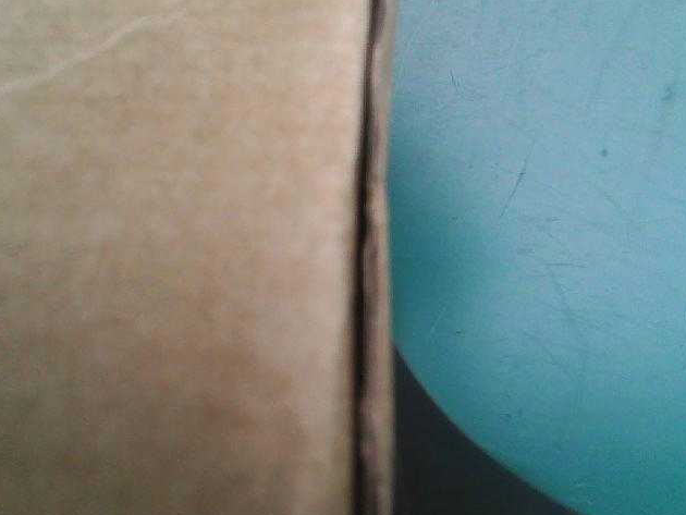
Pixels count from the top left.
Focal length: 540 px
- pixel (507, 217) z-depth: 0.25 metres
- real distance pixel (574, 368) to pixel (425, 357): 0.07 metres
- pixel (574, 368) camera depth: 0.26 metres
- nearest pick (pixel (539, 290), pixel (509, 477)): pixel (509, 477)
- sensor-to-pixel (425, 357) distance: 0.27 metres
